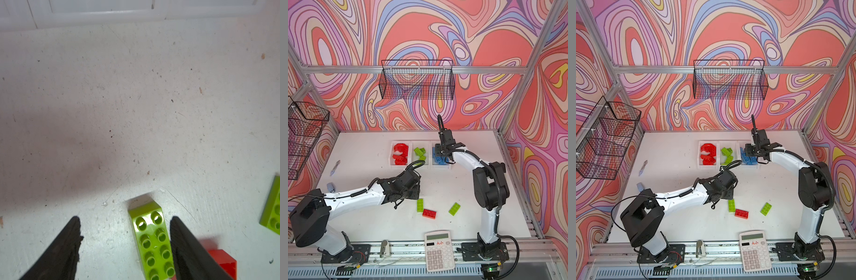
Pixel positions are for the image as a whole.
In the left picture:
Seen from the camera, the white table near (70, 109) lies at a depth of fifteen centimetres.
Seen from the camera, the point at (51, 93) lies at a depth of fifteen centimetres.
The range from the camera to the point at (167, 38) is nineteen centimetres.
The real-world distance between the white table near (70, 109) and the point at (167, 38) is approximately fourteen centimetres.
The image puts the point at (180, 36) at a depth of nineteen centimetres.
